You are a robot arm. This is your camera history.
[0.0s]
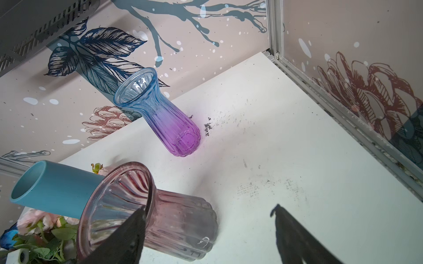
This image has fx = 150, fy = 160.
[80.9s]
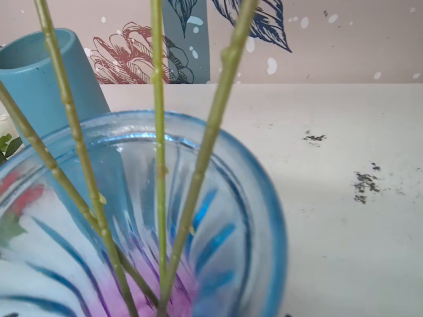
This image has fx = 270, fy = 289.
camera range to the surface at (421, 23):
47.7 cm
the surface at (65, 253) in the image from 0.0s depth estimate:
39.4 cm
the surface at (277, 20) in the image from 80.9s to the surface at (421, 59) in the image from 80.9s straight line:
22.0 cm
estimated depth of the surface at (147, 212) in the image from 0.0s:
14.2 cm
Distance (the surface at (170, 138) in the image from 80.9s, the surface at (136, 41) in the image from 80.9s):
52.2 cm
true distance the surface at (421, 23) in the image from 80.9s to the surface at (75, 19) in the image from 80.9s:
59.0 cm
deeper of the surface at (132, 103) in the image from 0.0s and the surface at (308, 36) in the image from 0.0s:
The surface at (308, 36) in the image from 0.0s
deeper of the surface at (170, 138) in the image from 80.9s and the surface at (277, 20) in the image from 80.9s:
The surface at (277, 20) in the image from 80.9s
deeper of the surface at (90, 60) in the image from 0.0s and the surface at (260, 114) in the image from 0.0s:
The surface at (90, 60) in the image from 0.0s
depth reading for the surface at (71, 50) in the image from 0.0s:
44.9 cm
